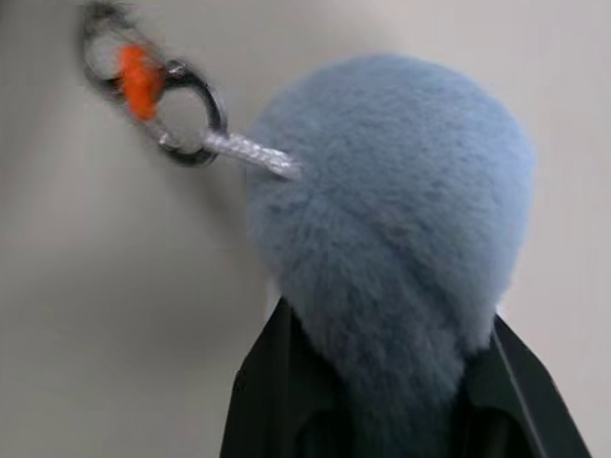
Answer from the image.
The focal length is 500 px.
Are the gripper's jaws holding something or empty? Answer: Holding something
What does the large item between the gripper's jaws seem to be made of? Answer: It seems to be made of soft, fuzzy plush fabric.
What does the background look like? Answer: A plain, pale grey surface
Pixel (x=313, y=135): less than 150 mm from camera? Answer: Yes
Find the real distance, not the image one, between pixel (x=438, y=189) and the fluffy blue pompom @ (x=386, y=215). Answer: I'd say 8 mm.
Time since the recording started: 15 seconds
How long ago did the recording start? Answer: The recording started 15 seconds ago.
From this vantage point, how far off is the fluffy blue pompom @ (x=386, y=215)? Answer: Around 65 mm.
